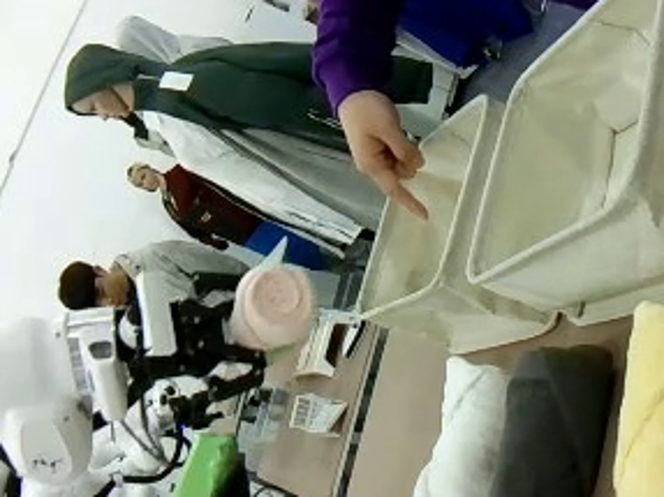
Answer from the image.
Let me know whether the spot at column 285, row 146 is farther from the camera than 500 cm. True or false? false
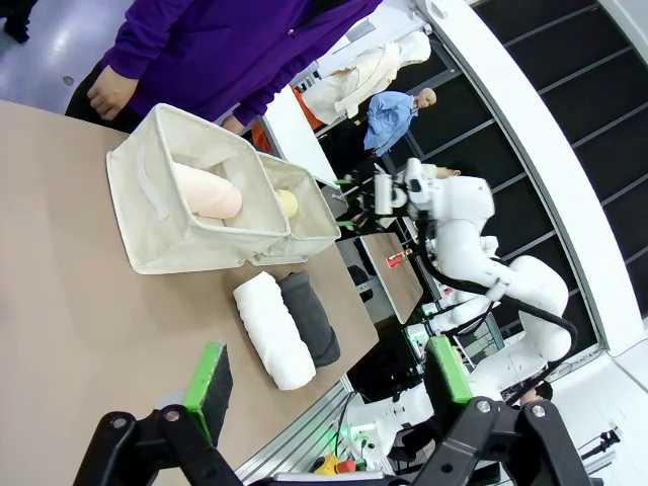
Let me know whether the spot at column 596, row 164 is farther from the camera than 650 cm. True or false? false
